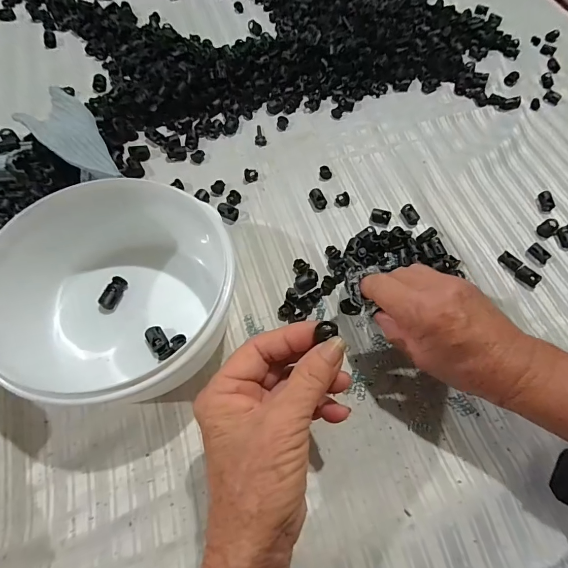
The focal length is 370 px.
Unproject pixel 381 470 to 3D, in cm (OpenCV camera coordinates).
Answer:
(7.1, 13.4, 25.8)

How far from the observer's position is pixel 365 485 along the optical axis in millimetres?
253

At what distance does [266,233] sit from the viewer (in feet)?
1.16

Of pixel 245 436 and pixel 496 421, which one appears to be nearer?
pixel 245 436

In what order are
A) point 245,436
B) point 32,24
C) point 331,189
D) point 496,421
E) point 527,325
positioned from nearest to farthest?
point 245,436, point 496,421, point 527,325, point 331,189, point 32,24

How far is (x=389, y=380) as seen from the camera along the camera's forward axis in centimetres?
29.0

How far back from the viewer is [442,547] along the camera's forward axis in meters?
0.23

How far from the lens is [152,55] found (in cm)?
43.1

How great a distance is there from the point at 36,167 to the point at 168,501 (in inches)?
12.74

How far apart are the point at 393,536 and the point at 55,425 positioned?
0.24 metres

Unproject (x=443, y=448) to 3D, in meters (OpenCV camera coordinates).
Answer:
(0.119, 0.122, 0.264)

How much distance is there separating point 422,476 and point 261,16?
0.59 meters

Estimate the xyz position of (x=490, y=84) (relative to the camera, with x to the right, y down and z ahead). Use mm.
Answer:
(267, -257, 457)

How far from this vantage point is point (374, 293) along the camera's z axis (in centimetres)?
25.8

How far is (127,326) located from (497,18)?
2.159 feet

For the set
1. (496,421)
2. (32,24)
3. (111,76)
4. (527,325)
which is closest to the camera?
(496,421)

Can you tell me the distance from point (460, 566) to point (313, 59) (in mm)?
505

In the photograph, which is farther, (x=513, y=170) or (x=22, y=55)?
(x=22, y=55)

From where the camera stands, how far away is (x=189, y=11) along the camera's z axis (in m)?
0.53

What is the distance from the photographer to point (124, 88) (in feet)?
1.40

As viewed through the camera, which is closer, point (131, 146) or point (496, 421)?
point (496, 421)

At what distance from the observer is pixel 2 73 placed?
46.0 centimetres

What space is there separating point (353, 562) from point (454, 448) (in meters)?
0.10
